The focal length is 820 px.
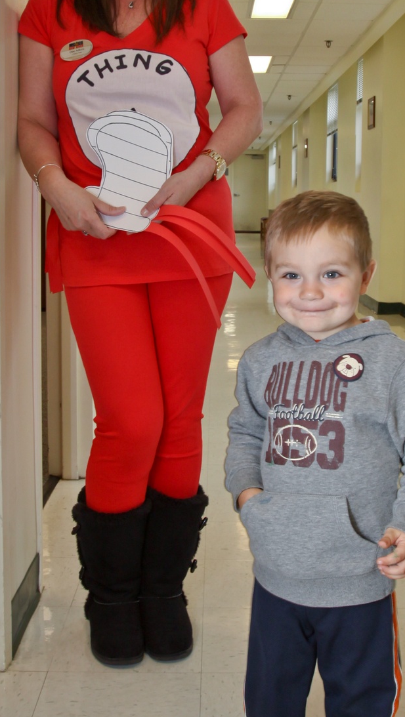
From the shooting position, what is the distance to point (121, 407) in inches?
58.3

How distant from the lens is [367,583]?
110 cm

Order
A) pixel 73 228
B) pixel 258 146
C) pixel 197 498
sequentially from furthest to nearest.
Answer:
pixel 258 146, pixel 197 498, pixel 73 228

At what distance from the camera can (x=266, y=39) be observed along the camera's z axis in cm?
795

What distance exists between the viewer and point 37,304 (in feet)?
5.63

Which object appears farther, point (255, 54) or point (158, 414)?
point (255, 54)

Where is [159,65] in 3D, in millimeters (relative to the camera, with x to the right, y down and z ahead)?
(-74, -510, 1386)

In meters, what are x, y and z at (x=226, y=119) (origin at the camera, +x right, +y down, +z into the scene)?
(0.05, -0.44, 1.49)

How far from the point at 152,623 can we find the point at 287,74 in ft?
31.1

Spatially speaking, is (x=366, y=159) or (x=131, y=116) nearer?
(x=131, y=116)

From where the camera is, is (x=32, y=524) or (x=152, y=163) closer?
(x=152, y=163)

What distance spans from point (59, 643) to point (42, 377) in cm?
251

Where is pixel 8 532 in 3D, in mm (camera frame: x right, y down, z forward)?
(-369, 329, 1564)

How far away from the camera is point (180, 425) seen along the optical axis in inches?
62.1

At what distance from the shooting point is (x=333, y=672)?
1144 mm

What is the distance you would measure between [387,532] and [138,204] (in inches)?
26.7

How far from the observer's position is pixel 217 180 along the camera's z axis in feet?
4.90

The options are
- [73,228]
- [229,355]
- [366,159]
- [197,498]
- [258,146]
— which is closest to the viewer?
[73,228]

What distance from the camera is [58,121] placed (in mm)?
1504

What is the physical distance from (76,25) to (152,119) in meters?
0.24

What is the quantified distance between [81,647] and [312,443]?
813 millimetres

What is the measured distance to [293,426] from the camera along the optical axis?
1.10 m

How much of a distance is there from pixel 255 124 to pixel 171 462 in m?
0.67
